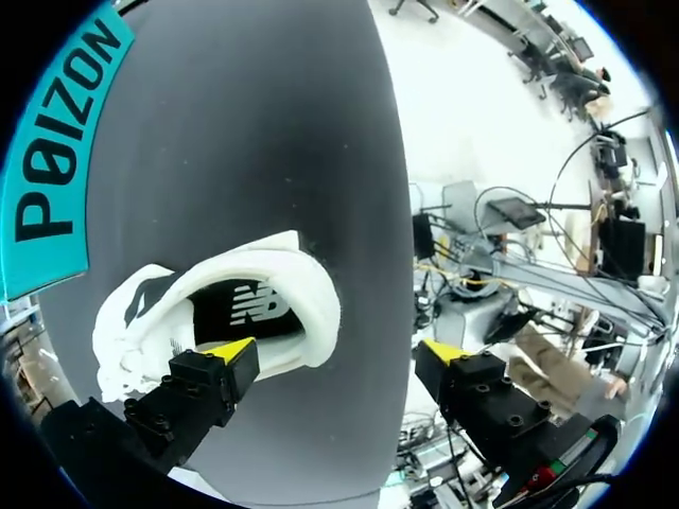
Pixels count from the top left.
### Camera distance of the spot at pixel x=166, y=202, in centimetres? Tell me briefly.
It's roughly 16.6cm from the lens.

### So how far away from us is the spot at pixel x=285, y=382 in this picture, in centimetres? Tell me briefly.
Maybe 21.9cm.

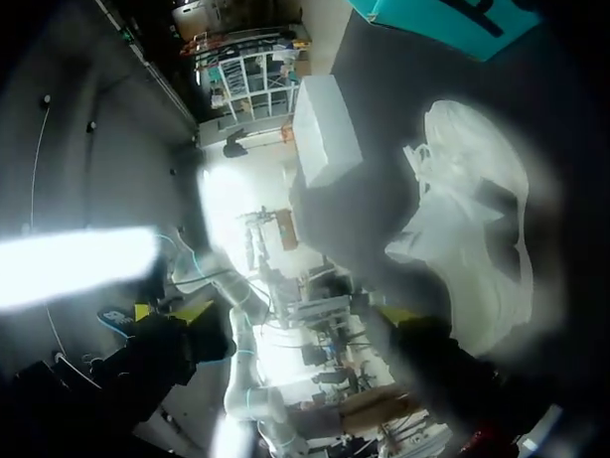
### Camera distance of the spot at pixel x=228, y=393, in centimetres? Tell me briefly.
It's roughly 49.1cm from the lens.

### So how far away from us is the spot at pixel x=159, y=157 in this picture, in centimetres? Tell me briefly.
Maybe 314.6cm.

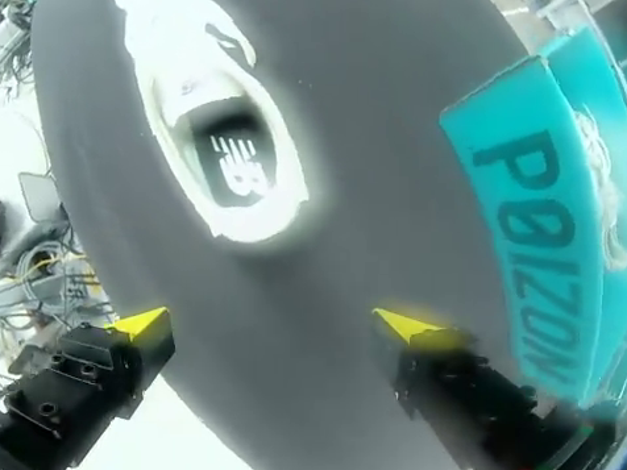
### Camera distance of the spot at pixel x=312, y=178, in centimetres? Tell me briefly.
It's roughly 25.1cm from the lens.

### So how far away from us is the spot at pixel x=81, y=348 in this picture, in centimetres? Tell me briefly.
Maybe 5.5cm.

